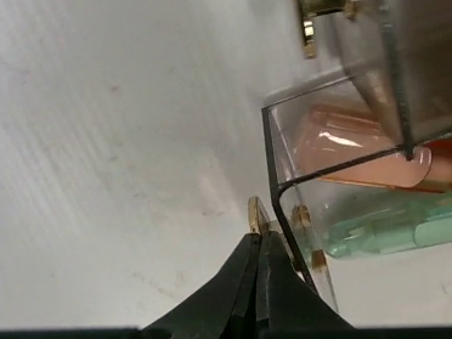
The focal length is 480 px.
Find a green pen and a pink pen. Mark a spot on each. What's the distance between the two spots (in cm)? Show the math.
Green pen: at (436, 220), depth ≈ 18.1 cm
Pink pen: at (376, 163), depth ≈ 17.9 cm
Difference in the image plane ≈ 3.2 cm
Depth difference = 18.1 - 17.9 = 0.2 cm
Straight-line distance = √(difference in the image plane² + depth difference²) = √(3.2² + 0.2²) = 3.2 cm
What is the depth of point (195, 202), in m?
0.191
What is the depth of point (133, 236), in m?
0.195
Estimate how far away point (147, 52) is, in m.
0.158
